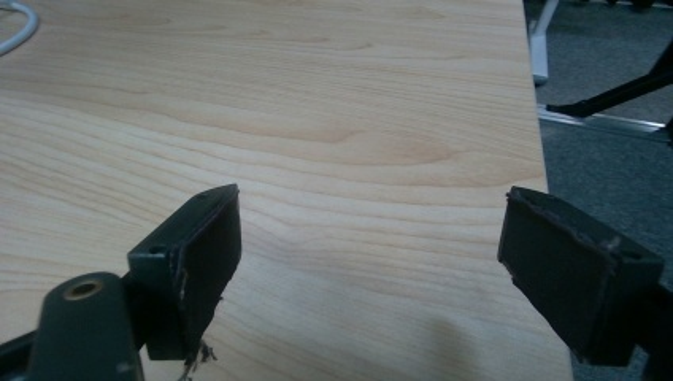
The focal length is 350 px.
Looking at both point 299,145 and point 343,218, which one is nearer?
point 343,218

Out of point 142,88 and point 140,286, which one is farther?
point 142,88

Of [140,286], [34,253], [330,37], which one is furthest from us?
[330,37]

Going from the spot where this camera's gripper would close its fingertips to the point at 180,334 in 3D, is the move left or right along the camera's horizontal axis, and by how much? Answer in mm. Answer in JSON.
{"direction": "left", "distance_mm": 39}

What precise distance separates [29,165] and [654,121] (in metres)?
1.50

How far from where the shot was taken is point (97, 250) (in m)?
0.14

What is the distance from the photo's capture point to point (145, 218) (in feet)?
0.49

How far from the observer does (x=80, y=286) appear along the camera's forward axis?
60mm

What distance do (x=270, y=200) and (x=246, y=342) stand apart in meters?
0.06

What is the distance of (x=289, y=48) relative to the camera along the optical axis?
24.6 cm

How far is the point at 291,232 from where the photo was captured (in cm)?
14.3

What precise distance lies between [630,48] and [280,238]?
1898 millimetres

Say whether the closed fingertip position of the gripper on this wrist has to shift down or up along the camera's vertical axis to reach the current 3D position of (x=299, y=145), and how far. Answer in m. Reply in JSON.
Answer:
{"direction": "up", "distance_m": 0.030}

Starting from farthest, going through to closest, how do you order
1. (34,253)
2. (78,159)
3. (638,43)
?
(638,43) → (78,159) → (34,253)

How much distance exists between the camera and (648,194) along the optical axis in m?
0.92

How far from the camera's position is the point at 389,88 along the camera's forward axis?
21.1 cm

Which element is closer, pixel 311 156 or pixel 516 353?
pixel 516 353

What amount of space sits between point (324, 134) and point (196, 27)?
16.9 centimetres

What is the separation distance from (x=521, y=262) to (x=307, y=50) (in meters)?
0.21

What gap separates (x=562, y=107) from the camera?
1130mm

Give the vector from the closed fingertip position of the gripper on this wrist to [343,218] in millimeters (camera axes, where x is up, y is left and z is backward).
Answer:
(-5, 6, -35)

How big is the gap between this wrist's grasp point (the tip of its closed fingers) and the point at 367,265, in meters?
0.03

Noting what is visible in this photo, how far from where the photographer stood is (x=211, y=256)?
0.08 meters

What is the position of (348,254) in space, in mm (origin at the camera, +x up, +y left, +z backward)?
(-25, -5, -135)

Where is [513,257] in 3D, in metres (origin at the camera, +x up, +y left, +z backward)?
(-0.018, -0.048, -0.092)

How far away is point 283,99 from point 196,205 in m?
0.14

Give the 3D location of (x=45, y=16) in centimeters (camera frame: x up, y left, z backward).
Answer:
(14.7, 24.6, -29.1)
